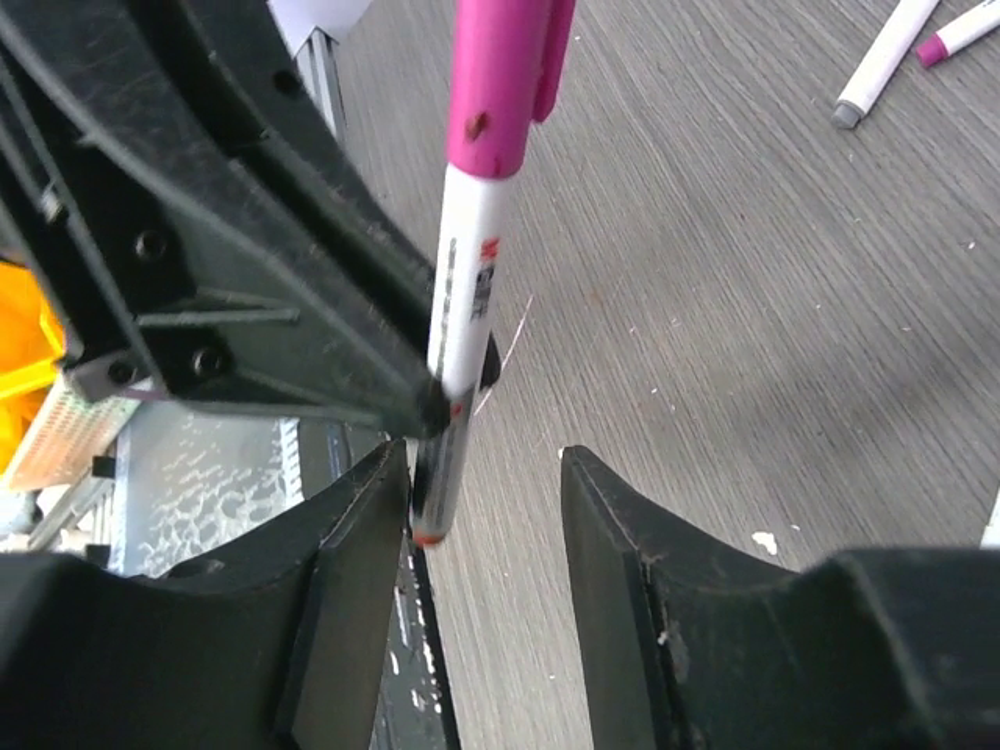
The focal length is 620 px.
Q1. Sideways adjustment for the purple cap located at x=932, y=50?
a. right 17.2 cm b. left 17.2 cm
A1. a

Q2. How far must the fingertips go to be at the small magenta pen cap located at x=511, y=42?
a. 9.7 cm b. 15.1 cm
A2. a

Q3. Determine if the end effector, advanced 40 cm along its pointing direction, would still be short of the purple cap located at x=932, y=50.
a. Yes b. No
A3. b

